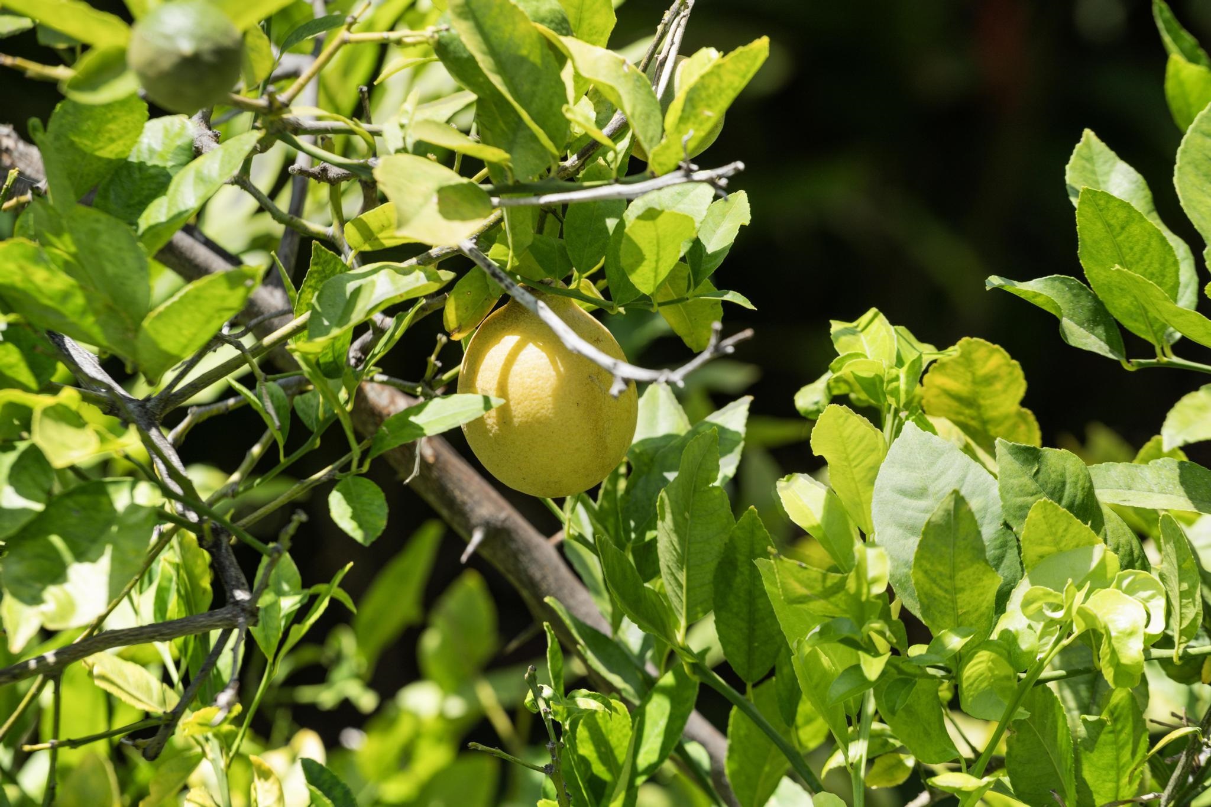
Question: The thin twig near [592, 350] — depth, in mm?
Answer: 531 mm

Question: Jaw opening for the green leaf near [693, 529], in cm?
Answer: 2.8 cm

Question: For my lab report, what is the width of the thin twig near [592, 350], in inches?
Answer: 0.2 in

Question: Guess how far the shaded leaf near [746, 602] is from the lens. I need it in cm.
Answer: 68.2 cm

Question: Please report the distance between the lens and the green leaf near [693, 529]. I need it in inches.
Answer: 26.1 in

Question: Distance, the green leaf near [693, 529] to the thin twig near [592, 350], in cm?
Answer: 15.2 cm

